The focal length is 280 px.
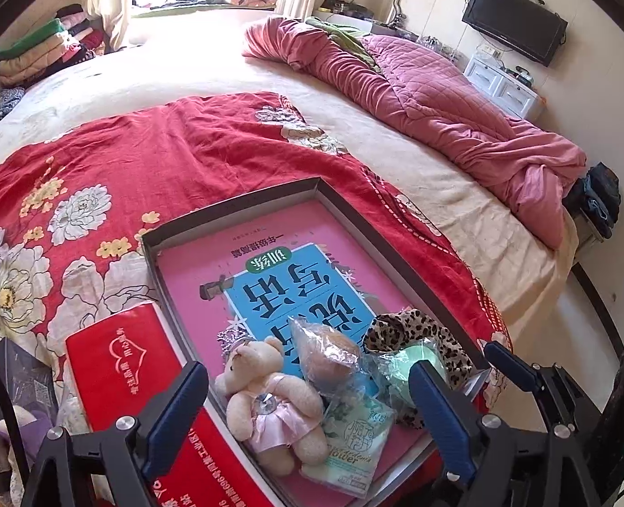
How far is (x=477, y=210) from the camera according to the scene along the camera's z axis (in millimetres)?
466

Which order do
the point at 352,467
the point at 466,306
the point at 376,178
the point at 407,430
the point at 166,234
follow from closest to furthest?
the point at 352,467 → the point at 407,430 → the point at 166,234 → the point at 466,306 → the point at 376,178

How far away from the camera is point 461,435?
0.061m

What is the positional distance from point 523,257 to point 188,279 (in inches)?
21.41

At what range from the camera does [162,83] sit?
595 mm

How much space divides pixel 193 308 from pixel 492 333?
1.099ft

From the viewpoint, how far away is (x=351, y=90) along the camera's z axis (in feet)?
2.228

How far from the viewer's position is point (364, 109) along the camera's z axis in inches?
26.51

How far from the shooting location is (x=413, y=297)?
287 millimetres

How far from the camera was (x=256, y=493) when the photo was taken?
3.88 inches

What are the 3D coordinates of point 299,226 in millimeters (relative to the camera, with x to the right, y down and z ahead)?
(-14, -31, 322)

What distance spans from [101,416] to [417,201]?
1.509 ft

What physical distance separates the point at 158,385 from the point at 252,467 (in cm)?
6.7

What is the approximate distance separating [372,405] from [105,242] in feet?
1.037

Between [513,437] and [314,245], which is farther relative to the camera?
[314,245]

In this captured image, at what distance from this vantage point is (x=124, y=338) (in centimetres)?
12.8

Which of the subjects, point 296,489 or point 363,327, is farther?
point 363,327

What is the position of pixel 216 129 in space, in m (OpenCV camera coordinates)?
(-0.155, -0.208, 0.412)

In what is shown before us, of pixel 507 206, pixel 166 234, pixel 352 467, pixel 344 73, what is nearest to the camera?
pixel 352 467

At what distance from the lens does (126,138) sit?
0.389 metres

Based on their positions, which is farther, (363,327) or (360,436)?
(363,327)

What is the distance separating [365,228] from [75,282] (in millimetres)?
325

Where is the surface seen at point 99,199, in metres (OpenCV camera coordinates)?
(-0.287, -0.083, 0.295)
